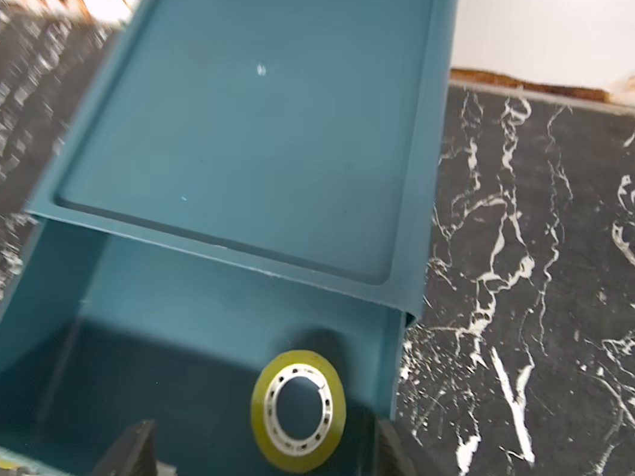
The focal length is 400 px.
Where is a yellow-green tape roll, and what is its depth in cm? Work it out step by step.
Location: (290, 454)
Edges: (250, 411), (346, 411)
Apparent size = 346 - 250 = 96 px
Actual size: about 4.6 cm
Distance from the camera = focal length * actual size / apparent size = 400 * 4.6 / 96 = 19.2 cm
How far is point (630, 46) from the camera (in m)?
0.394
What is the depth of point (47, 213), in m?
0.195
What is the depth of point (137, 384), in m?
0.230
